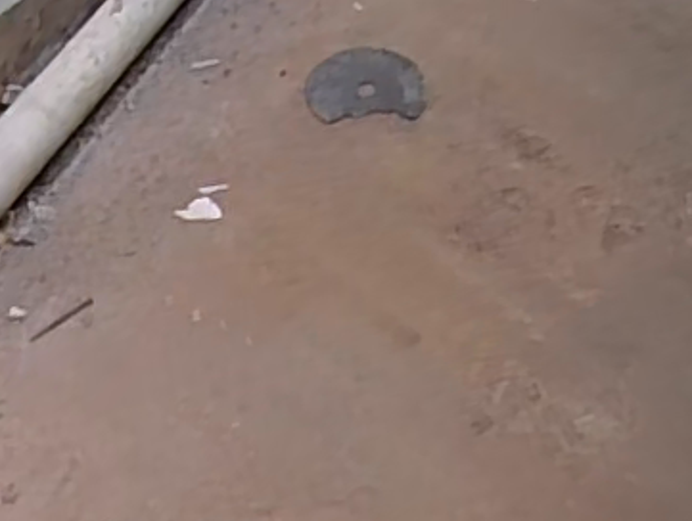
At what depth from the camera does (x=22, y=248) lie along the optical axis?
31.17 inches

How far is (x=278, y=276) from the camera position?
0.782 metres

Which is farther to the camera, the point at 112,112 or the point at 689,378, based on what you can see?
the point at 112,112

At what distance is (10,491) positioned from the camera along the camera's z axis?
27.00 inches

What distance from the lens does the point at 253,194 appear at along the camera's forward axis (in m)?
0.827

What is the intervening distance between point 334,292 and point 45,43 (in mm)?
330

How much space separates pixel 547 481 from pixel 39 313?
35.3 centimetres

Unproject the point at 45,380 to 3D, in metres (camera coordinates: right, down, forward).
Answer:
(-0.200, 0.080, 0.733)

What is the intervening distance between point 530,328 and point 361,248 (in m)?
0.129

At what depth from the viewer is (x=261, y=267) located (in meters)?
0.787

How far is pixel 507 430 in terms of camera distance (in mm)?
715

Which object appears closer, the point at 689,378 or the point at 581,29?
the point at 689,378

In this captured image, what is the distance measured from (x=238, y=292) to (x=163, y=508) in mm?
163

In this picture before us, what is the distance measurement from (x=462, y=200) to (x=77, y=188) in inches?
11.35

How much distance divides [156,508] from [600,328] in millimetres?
306

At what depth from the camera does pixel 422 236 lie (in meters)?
0.801

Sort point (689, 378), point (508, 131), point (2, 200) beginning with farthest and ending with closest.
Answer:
point (508, 131) > point (2, 200) > point (689, 378)

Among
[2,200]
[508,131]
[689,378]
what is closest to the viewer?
[689,378]

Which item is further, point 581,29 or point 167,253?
point 581,29

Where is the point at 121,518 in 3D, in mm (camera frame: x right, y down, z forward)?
(-136, 156, 676)

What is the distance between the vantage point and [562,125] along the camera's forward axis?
34.10 inches

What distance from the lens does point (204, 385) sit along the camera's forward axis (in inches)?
28.46

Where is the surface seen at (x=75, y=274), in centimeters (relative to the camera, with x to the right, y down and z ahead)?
(-19.2, 1.0, 77.9)
